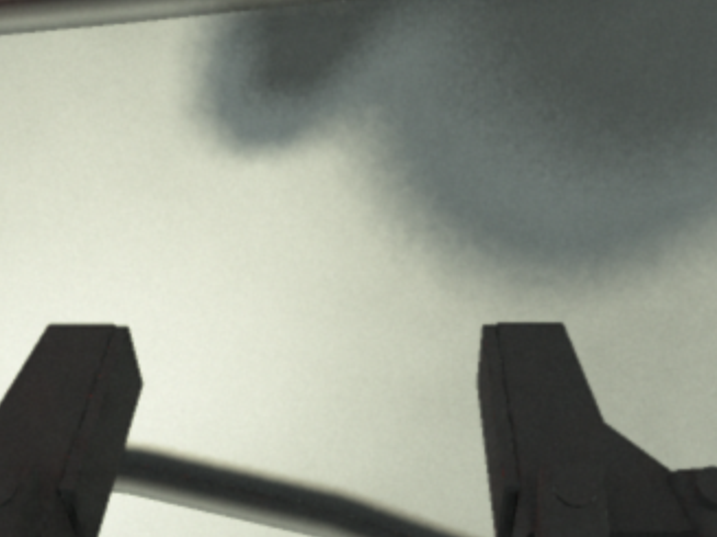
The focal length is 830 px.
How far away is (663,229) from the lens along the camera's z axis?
0.147 metres

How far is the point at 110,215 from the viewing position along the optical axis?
15.1 centimetres

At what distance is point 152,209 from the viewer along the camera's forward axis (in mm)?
150

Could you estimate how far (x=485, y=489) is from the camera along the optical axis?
0.560 feet

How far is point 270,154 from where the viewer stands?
14.5 centimetres

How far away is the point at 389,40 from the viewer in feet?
0.445

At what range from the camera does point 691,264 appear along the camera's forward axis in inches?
5.88
